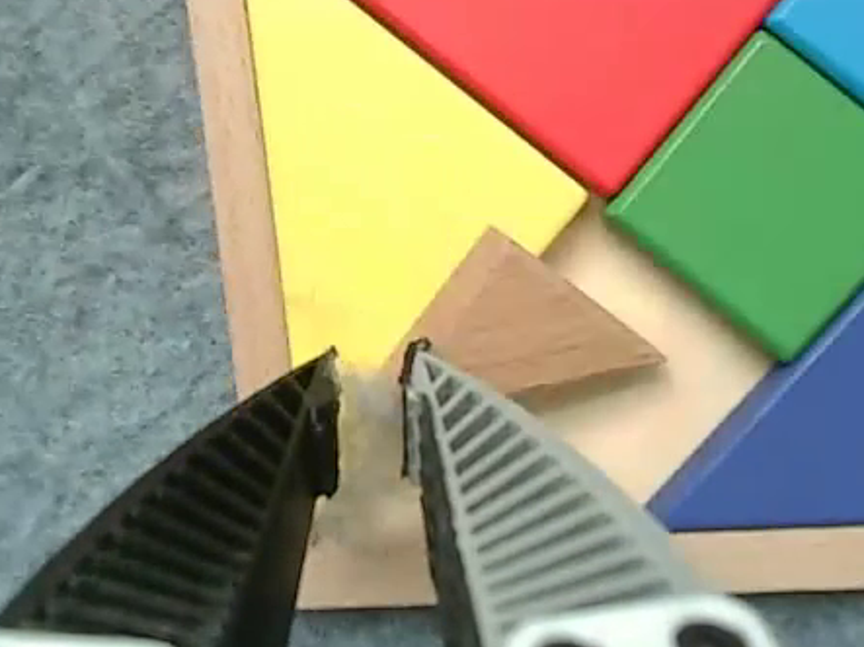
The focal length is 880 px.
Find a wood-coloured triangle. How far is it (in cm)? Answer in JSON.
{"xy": [525, 332], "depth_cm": 13.3}
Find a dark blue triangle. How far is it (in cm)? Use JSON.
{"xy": [857, 427], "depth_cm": 12.9}
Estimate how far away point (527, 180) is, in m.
0.132
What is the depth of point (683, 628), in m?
0.075
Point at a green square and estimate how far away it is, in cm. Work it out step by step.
Pixel: (777, 182)
Edges: (698, 291), (857, 106)
Size in pixels = √((857 − 698)² + (291 − 106)²) = 244 px
Physical size ≈ 3.4 cm
Distance = focal length × physical size ÷ size in pixels = 880 × 3.4 ÷ 244 = 12.3 cm
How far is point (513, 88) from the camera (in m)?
0.131
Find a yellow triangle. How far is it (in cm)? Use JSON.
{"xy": [371, 174], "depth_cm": 13.7}
